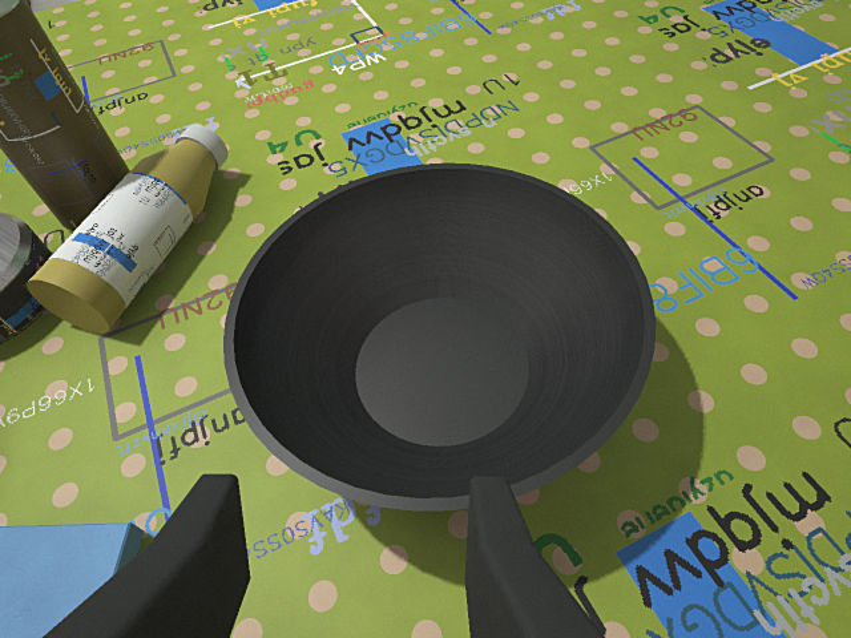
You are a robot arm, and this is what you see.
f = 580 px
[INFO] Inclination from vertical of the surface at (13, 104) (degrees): 0°
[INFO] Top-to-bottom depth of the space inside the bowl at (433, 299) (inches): 2.0 in
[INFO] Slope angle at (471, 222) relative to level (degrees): 51°
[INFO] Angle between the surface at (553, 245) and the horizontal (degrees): 53°
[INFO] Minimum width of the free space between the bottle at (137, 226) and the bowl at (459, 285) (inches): 3.7 in
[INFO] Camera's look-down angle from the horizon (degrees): 53°
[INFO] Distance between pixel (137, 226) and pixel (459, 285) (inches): 7.0 in
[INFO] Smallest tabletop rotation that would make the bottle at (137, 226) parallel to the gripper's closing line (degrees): 72°
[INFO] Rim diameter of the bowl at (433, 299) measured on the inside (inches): 6.5 in
